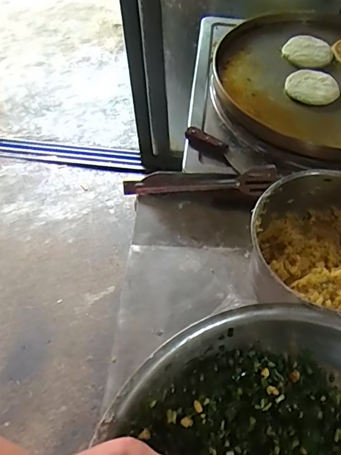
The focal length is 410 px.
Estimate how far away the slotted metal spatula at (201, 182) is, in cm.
67.3
